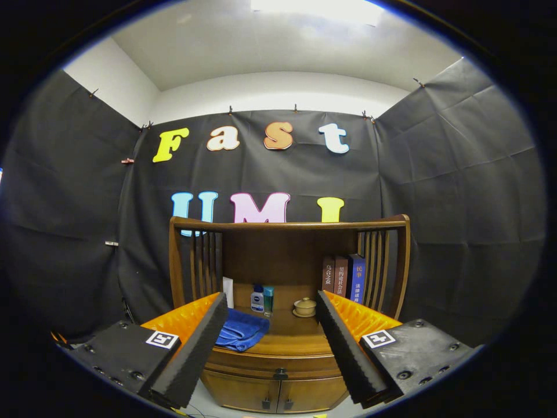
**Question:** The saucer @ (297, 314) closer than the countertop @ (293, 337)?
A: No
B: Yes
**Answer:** A

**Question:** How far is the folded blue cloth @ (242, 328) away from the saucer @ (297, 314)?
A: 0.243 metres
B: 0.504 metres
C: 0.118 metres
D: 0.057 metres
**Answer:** A

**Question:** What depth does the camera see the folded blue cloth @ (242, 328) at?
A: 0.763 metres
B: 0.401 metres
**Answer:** B

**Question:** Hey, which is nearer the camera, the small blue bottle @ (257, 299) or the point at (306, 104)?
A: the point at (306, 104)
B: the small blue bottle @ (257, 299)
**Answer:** B

